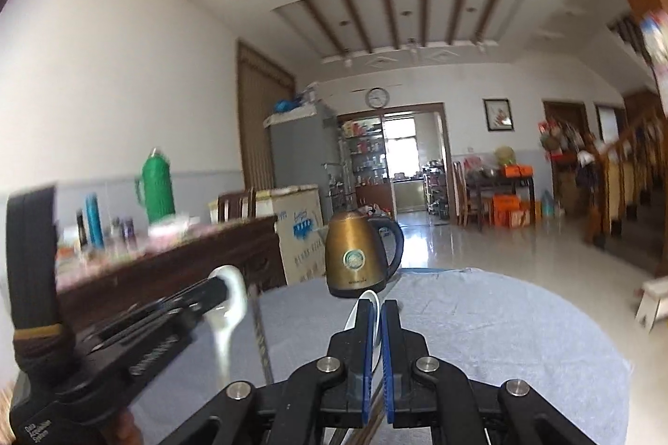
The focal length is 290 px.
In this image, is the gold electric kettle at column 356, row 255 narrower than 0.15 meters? No.
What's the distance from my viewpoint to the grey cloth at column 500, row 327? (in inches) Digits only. 18.8
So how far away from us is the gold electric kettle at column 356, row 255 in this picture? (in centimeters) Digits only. 69.2
